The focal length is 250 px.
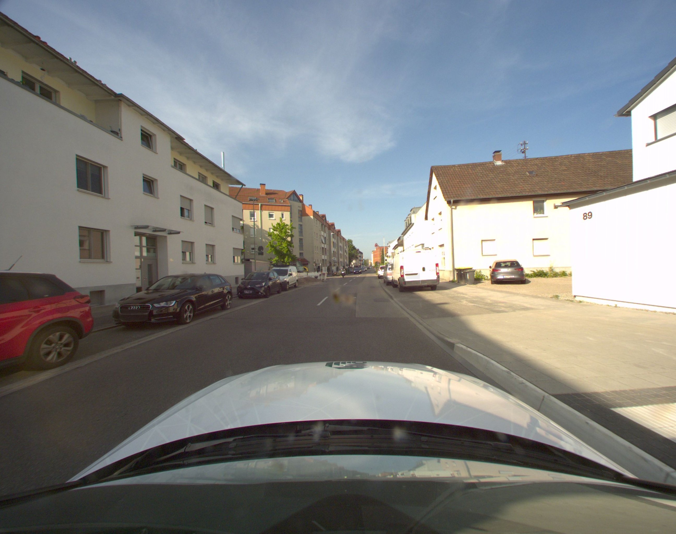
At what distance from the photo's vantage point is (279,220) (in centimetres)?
4492

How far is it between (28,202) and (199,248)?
888cm

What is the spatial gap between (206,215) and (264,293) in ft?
29.7

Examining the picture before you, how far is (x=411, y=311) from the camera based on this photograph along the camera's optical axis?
27.9 ft

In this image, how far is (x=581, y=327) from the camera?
5132mm

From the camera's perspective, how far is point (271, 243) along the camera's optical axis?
129 feet

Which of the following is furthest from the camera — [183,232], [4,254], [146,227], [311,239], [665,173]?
[311,239]

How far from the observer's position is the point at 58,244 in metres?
9.07

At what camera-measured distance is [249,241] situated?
141ft

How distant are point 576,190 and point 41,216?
28.0 meters

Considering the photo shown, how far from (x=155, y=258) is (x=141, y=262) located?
0.89m

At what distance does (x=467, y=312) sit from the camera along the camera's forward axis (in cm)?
762

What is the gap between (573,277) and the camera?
8.16 meters

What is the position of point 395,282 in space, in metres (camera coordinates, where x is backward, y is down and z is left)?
(-16.24, 1.10, -3.39)

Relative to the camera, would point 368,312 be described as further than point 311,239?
No

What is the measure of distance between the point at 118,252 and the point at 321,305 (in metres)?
9.50

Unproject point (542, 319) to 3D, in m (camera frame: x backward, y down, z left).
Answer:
(-6.13, 1.28, -4.83)

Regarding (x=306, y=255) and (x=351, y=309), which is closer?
(x=351, y=309)

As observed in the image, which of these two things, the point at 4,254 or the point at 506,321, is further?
the point at 4,254

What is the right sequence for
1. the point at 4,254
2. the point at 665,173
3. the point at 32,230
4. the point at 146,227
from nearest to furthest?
the point at 665,173, the point at 4,254, the point at 32,230, the point at 146,227

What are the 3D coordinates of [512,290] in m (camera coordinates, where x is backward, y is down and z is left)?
(-11.65, 1.15, -7.81)

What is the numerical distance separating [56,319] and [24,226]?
23.9ft

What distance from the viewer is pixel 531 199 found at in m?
18.3
